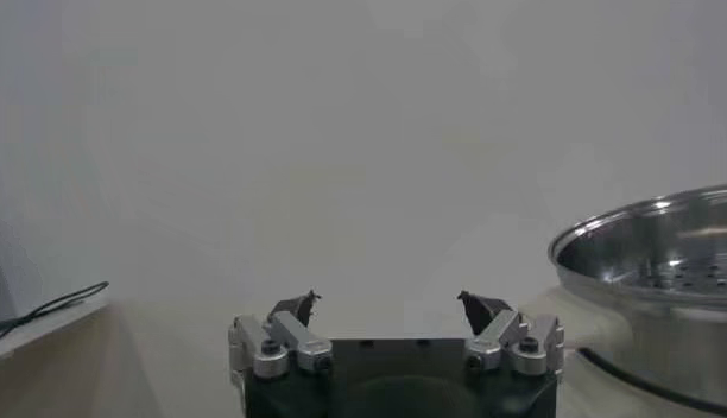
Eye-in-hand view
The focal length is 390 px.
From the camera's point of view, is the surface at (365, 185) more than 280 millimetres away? yes
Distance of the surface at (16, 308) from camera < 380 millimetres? no
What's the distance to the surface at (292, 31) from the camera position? 589 millimetres
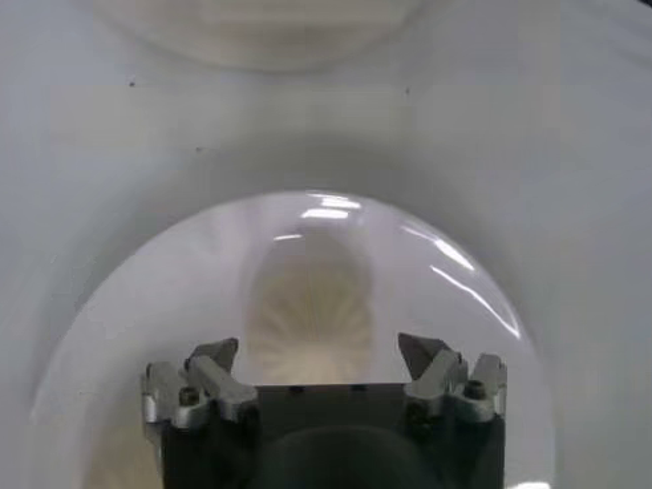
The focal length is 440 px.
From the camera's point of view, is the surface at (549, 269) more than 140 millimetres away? yes
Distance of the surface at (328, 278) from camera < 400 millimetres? yes
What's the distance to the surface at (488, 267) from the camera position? 317 millimetres
